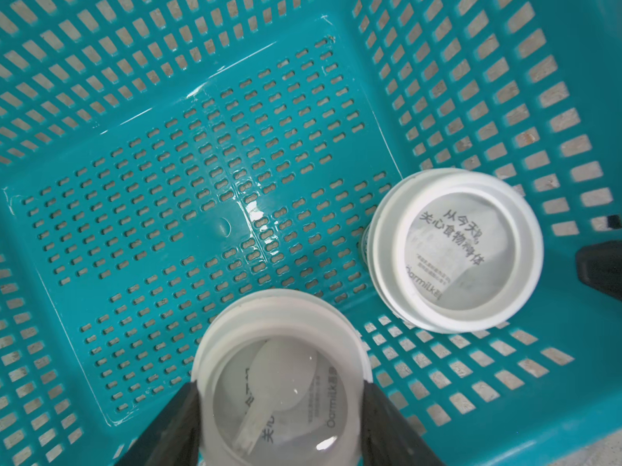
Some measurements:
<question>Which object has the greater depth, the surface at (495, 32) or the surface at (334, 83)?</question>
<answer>The surface at (334, 83)</answer>
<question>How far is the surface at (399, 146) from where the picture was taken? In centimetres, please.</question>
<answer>21.1 cm</answer>
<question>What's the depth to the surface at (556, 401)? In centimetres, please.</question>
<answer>11.8 cm</answer>
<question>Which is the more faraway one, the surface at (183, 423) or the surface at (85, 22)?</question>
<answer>The surface at (85, 22)</answer>
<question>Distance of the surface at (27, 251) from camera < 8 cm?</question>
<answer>No</answer>
